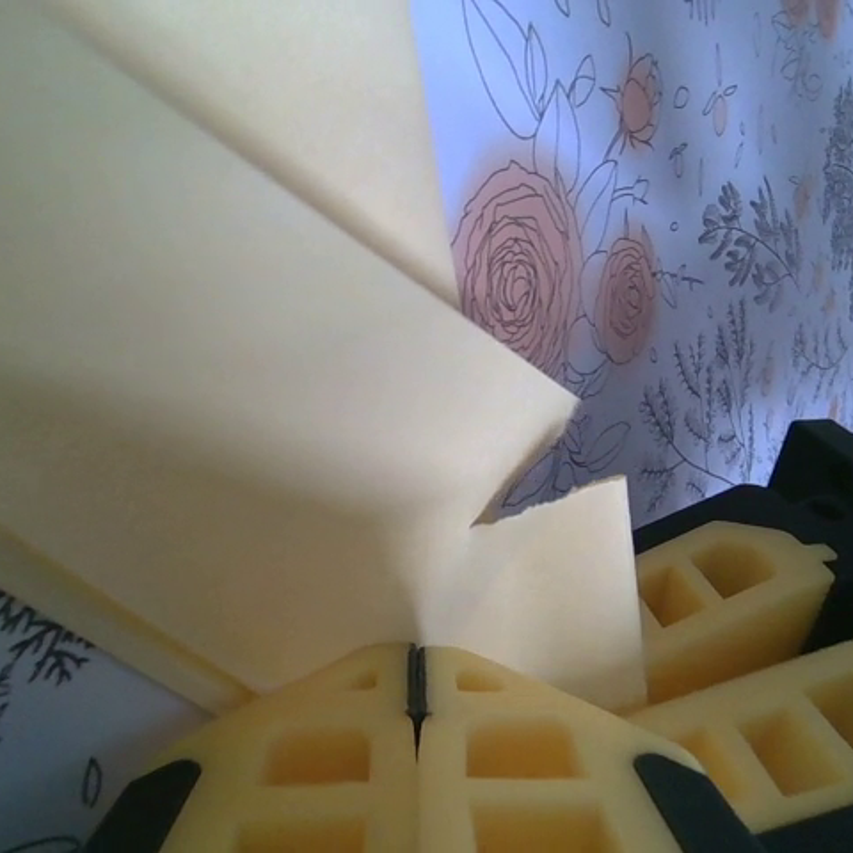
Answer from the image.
I need to move sideways to line up with the paper near (x=105, y=342), and the move is 1.1 inches left.
The gripper is lined up with the orange rose near (x=622, y=310) once it moves 1.7 inches right and 1.2 inches up.
Looking through the camera, the orange rose near (x=622, y=310) is about 5.7 inches away.
To line the gripper up with the paper near (x=105, y=342) in its own frame, it must move 2.0 inches up.
